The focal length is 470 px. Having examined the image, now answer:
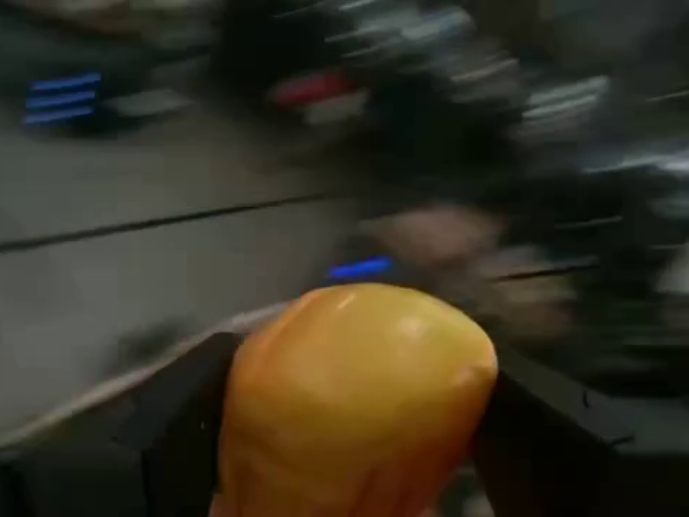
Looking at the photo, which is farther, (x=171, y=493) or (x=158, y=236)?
(x=158, y=236)

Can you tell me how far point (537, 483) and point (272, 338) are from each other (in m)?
0.051

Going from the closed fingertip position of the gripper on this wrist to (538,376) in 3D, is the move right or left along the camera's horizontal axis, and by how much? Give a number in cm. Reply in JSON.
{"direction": "right", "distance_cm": 3.3}

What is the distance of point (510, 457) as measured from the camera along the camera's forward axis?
8.5 centimetres

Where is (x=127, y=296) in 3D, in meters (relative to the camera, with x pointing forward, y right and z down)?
(2.156, -1.051, 0.184)

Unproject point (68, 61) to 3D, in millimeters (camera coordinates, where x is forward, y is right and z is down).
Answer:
(3274, -2053, -1469)

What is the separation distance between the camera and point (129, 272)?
7.641 ft

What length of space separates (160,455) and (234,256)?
3035 millimetres

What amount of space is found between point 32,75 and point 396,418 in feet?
13.209

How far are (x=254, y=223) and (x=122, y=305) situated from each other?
161.9cm

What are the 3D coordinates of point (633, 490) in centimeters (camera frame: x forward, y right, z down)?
(6.0, 3.5, 2.8)

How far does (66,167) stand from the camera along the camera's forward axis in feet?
9.582

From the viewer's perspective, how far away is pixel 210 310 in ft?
7.831

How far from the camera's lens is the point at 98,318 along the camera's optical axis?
1947mm

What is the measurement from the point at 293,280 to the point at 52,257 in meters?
1.463

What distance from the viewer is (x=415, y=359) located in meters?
0.080

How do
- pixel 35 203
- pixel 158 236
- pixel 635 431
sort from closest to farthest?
pixel 635 431 < pixel 35 203 < pixel 158 236

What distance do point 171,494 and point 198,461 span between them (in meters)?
0.013

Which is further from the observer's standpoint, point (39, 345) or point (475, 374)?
point (39, 345)

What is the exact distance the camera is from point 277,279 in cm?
303.9

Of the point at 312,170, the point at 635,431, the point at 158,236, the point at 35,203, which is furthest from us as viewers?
the point at 312,170

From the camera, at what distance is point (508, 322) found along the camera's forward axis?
186.8cm

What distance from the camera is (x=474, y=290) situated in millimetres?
1966

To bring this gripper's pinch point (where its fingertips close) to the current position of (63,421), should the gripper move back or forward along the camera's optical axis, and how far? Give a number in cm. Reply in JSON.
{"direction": "forward", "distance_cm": 40.4}

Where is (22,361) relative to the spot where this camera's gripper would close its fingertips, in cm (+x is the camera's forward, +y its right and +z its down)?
(147.4, -117.6, 35.4)

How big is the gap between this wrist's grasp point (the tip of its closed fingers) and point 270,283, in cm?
286.7
